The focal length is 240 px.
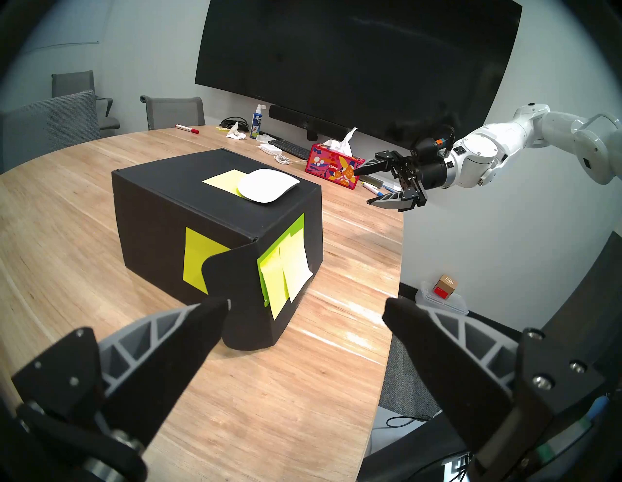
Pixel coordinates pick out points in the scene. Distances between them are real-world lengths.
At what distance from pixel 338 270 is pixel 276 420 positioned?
11.95 inches

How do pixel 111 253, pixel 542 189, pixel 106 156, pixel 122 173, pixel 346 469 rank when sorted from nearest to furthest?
pixel 346 469 < pixel 122 173 < pixel 111 253 < pixel 106 156 < pixel 542 189

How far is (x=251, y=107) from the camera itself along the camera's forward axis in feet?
4.72

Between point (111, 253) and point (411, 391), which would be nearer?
point (111, 253)

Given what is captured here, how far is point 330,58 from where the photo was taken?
3.586 feet

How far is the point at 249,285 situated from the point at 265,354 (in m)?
0.11

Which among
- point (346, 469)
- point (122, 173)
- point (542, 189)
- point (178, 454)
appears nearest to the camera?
point (178, 454)

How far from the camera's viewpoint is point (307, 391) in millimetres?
265

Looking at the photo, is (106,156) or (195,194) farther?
(106,156)

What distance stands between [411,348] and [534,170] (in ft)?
5.39

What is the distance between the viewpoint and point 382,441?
807 millimetres

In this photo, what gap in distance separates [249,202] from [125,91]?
7.640 ft

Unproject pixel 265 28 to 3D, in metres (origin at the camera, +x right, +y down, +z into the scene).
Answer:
(-0.236, -1.131, 1.097)

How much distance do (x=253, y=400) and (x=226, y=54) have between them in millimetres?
1636

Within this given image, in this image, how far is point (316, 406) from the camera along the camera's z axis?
253mm

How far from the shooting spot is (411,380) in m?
1.26

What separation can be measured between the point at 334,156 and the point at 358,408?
884 mm

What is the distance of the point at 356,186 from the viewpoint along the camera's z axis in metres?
1.04

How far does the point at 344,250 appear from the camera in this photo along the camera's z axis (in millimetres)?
557

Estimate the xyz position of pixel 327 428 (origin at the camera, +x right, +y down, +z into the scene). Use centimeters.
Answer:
(1.9, 20.7, 23.5)

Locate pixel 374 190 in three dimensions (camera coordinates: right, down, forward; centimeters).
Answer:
(29.7, -22.5, 106.5)

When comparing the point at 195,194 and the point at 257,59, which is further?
the point at 257,59

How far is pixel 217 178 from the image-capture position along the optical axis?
12.34 inches
